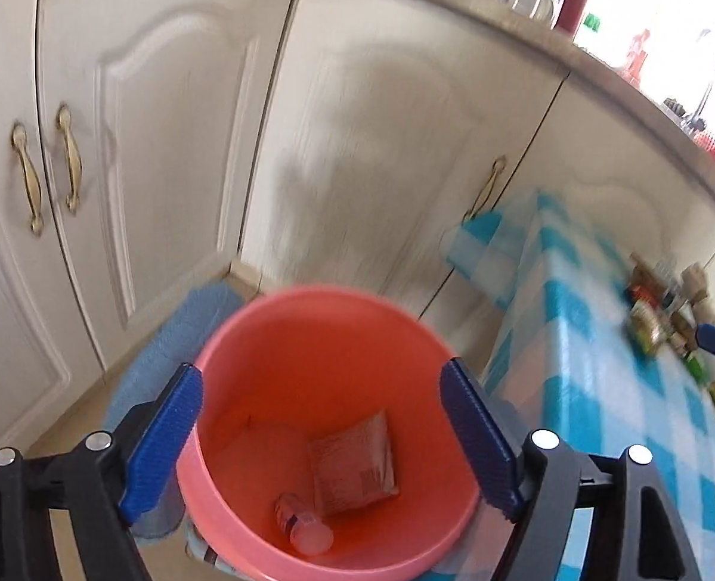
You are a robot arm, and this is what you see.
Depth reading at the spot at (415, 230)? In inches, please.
24.2 in
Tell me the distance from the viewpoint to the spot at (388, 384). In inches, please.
13.2 in
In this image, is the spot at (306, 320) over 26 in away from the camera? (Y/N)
N
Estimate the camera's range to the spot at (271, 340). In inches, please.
11.4 in
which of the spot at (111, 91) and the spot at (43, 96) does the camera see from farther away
the spot at (111, 91)
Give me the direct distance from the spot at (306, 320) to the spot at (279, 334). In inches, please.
1.0 in
